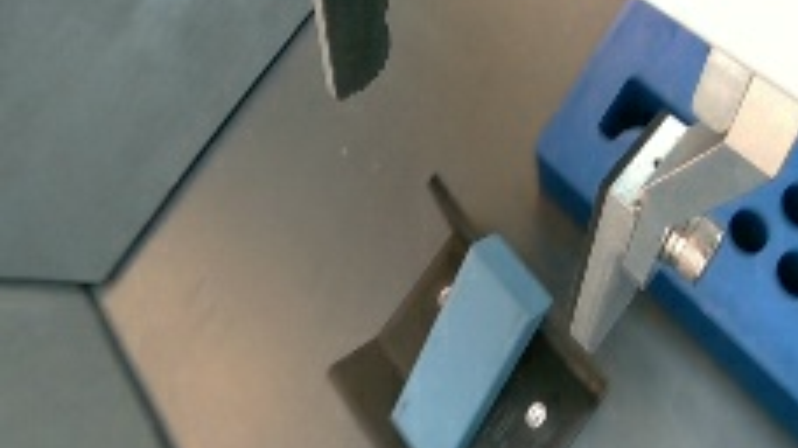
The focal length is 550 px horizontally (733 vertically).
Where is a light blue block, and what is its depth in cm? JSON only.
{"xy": [491, 309], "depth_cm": 26.2}
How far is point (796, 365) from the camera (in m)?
0.254
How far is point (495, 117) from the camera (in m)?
0.365
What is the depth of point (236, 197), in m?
0.401
